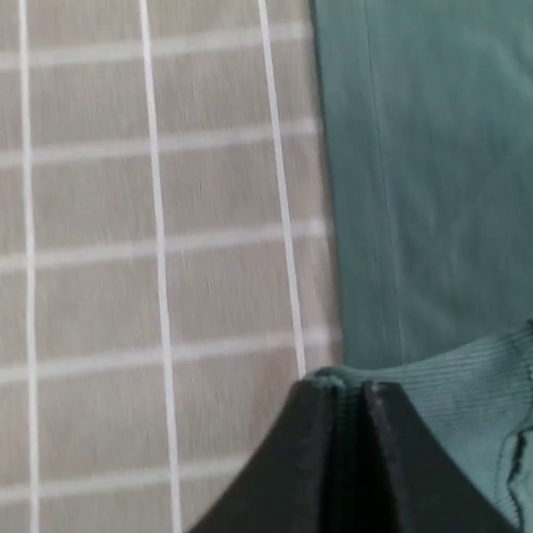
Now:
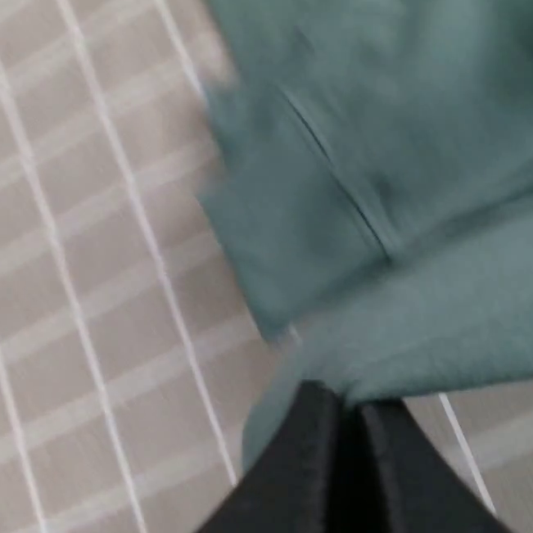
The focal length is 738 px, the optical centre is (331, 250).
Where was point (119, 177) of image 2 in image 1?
[145, 188]
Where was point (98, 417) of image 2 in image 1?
[18, 489]
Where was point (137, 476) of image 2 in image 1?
out of view
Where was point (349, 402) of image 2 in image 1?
on the gripper
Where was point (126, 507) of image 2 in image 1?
out of view
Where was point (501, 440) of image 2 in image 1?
out of view
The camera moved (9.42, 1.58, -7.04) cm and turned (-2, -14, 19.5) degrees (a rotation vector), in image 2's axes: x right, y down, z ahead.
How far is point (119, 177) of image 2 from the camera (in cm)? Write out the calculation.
Same point in image 1: (145, 188)
Lens distortion: small
Without the rotation = (145, 188) rotated by (2, 14, -19.5) degrees = (312, 199)
Shift in x = 312 - 119 = 193 px
Pixels from centre = 312 - 331 = -19 px
Depth = (focal length · move right - pixels from centre · move ahead) / shift = (738 · 9.42 - (-19) · (-7.04)) / 193 = (6951.96 - 133.76) / 193 = 6818.2 / 193 = 35.3 cm
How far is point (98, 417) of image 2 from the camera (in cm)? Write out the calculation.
Same point in image 1: (18, 489)
Lens distortion: small
Without the rotation = (18, 489) rotated by (2, 14, -19.5) degrees = (298, 504)
Shift in x = 298 - 98 = 200 px
Pixels from centre = 298 - 331 = -33 px
Depth = (focal length · move right - pixels from centre · move ahead) / shift = (738 · 9.42 - (-33) · (-7.04)) / 200 = (6951.96 - 232.32) / 200 = 6719.64 / 200 = 33.6 cm
